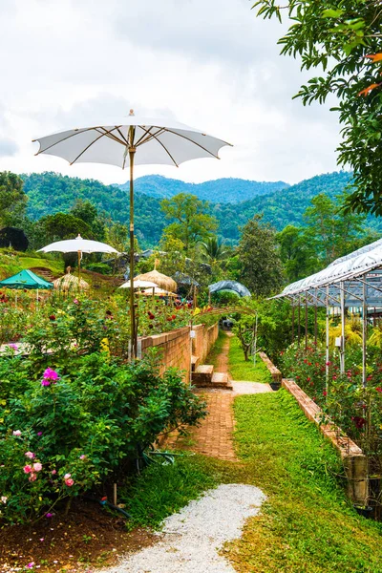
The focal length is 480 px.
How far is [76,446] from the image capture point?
3176 millimetres

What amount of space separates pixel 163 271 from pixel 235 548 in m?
29.7

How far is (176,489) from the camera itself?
4008 mm

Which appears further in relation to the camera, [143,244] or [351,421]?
[143,244]

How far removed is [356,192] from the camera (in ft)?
12.0

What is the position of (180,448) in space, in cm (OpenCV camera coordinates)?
(-12, 198, 587)

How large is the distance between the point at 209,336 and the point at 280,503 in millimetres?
15811

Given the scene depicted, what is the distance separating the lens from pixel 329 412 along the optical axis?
5793 millimetres

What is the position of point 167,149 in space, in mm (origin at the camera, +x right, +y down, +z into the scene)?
(-292, -1711, 5988)

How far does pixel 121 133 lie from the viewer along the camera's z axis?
5410 mm

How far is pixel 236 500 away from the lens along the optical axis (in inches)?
155

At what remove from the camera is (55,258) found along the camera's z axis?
39750 mm

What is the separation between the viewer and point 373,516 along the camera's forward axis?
486cm

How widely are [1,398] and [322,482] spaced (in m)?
3.25

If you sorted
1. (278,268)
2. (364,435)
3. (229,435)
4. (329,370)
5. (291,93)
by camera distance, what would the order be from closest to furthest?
(291,93) → (364,435) → (229,435) → (329,370) → (278,268)

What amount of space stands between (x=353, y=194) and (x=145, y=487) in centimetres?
290

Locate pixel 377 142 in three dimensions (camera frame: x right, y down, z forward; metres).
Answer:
(1.21, -0.93, 3.11)

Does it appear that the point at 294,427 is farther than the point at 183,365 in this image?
No

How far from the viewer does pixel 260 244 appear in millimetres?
38750

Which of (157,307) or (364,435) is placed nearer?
(364,435)

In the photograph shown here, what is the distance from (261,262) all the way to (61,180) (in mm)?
48321

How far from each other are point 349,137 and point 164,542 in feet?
10.3

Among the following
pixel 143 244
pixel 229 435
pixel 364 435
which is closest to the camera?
pixel 364 435
